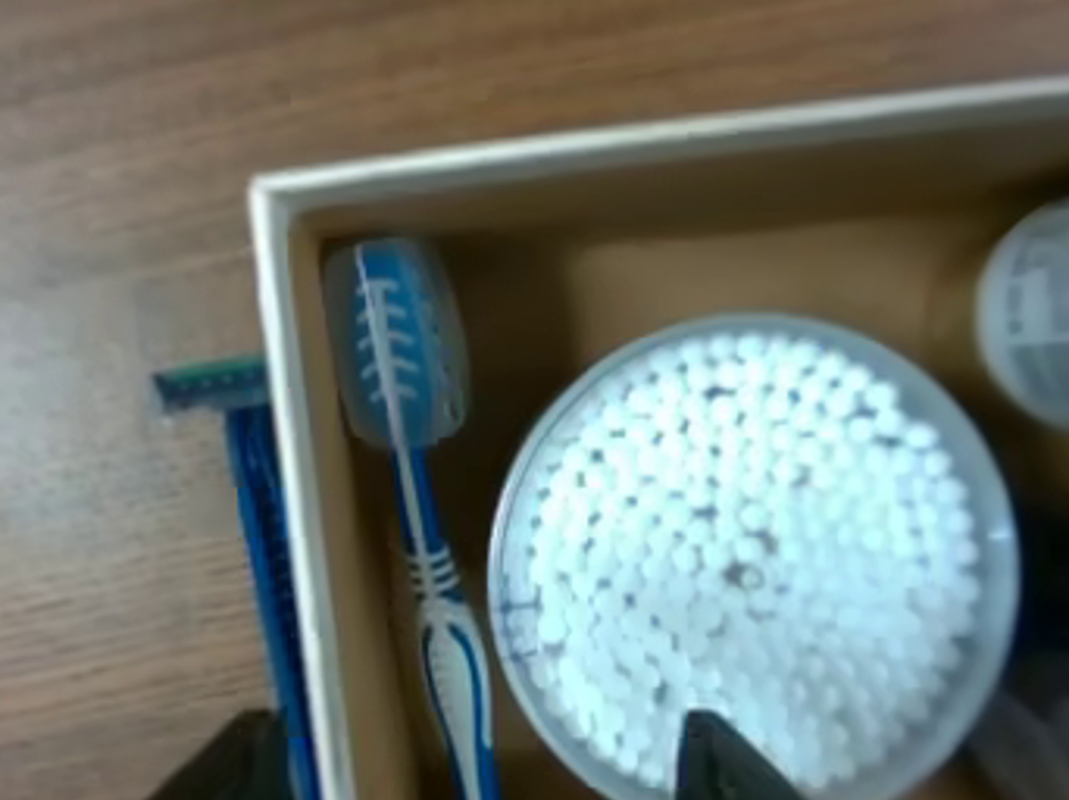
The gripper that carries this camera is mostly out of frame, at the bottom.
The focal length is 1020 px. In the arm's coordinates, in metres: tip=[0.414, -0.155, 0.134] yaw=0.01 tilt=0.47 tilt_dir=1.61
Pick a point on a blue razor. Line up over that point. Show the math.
Blue razor: at (270, 589)
Going straight down, the gripper lands at: (490, 625)
Gap right in the picture ≈ -0.052 m
Gap up in the picture ≈ -0.008 m, ignoring height (the point only appears above the landing spot because of the viewpoint)
Picture right, in the arm's axes = (cos(yaw), sin(yaw)) = (cos(0.01), sin(0.01)) = (1.000, 0.010)
Picture up, in the arm's axes = (-sin(yaw), cos(yaw)) = (-0.010, 1.000)
Move = gap right · picture right + gap up · picture up = -0.052 · (1.000, 0.010) + (-0.008) · (-0.010, 1.000) = (-0.052, -0.009) m
Goal = tip + move = (0.414, -0.155) + (-0.052, -0.009) = (0.362, -0.164) m
Distance to move = √((-0.052)² + (-0.009)²) = 0.053 m
Lined up before the move (within 0.02 m)? 0.053 ≥ 0.02, so no
